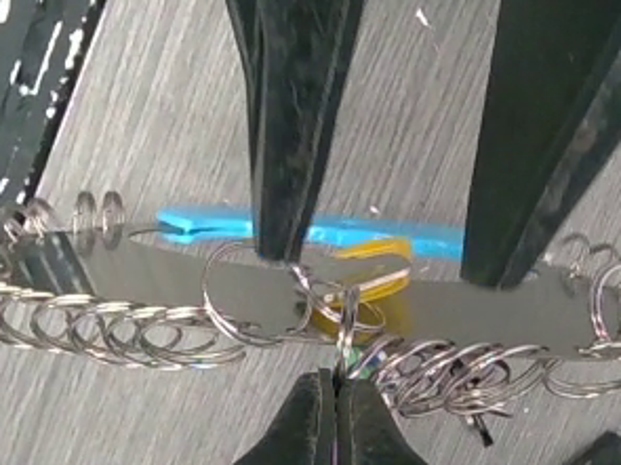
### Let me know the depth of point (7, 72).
Depth: 13.0in.

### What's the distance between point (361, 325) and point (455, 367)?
Somewhere around 0.8in.

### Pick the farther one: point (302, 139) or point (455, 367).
Point (455, 367) is more distant.

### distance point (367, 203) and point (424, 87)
Estimated: 2.0in.

